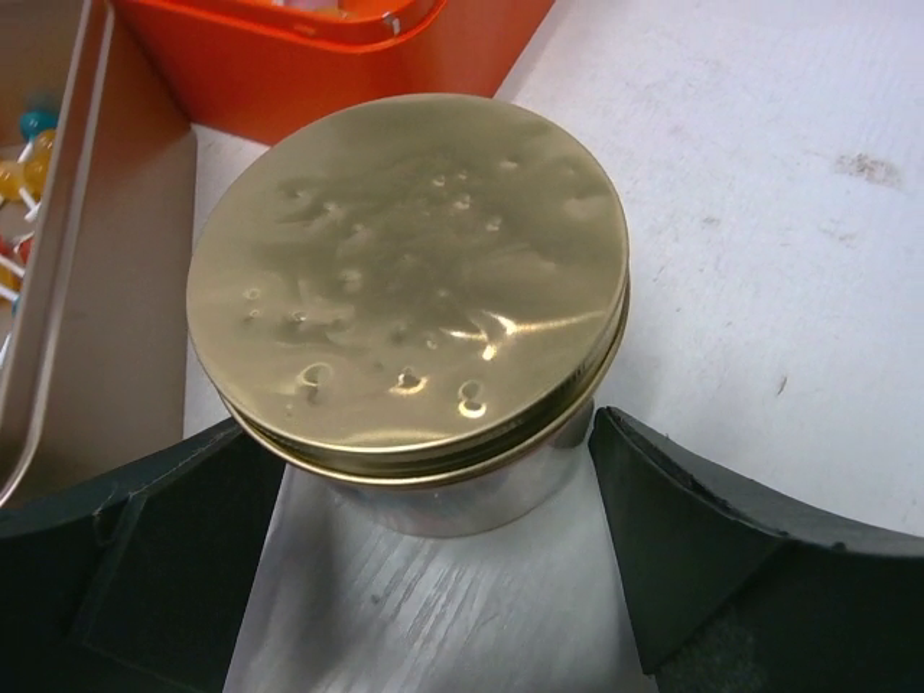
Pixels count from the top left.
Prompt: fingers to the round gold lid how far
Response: Roughly 6.2 cm.

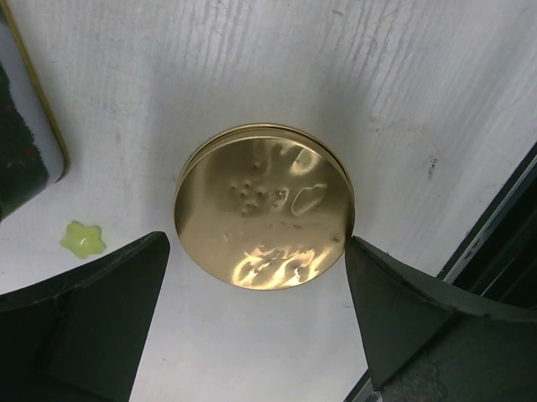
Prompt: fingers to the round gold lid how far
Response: Roughly 2.5 cm.

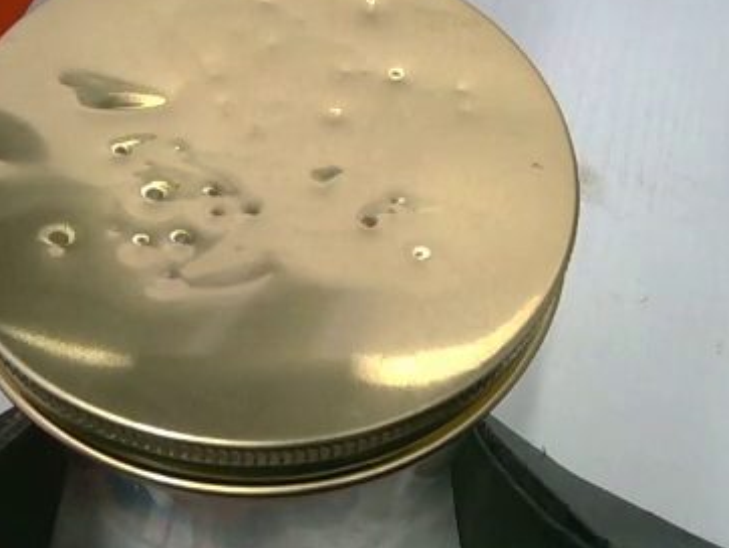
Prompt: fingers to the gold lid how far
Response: Roughly 6.3 cm.

